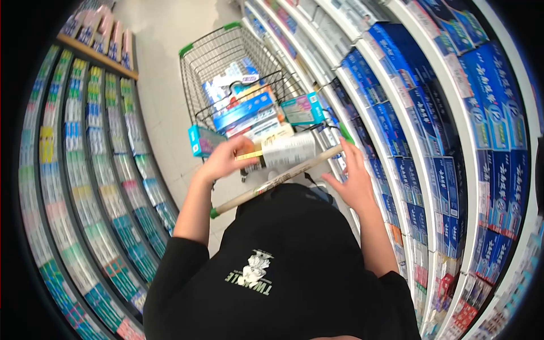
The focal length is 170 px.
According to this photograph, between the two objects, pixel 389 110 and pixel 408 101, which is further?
pixel 389 110

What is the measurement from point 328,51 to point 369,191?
2.104ft

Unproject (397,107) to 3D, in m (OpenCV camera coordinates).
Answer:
(0.360, -0.219, 0.440)

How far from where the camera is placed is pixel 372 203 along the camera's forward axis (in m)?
0.355

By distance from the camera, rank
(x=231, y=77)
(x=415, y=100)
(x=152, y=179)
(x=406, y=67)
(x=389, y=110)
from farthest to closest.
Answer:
1. (x=152, y=179)
2. (x=231, y=77)
3. (x=389, y=110)
4. (x=415, y=100)
5. (x=406, y=67)

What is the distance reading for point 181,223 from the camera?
13.73 inches

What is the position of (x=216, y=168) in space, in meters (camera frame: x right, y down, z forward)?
(-0.160, -0.018, 0.383)

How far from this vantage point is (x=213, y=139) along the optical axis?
64.6 cm

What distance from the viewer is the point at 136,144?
118.5 cm

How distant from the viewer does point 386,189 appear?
824 mm

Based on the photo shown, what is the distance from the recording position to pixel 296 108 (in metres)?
0.632

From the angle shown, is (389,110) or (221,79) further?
(221,79)

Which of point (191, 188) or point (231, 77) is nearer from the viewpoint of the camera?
point (191, 188)

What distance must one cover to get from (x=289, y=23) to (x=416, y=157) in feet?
3.161

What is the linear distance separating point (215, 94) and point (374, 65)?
85.6 centimetres

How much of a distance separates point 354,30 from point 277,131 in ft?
1.545

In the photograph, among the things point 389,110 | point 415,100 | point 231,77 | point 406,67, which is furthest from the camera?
point 231,77

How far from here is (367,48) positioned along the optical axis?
40.0 cm

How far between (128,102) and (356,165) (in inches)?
87.08

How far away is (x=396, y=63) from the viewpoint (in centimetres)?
35.0

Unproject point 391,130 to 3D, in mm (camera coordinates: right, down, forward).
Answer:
(416, -177, 573)

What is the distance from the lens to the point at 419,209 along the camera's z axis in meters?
0.590

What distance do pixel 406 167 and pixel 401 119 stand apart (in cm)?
22.2
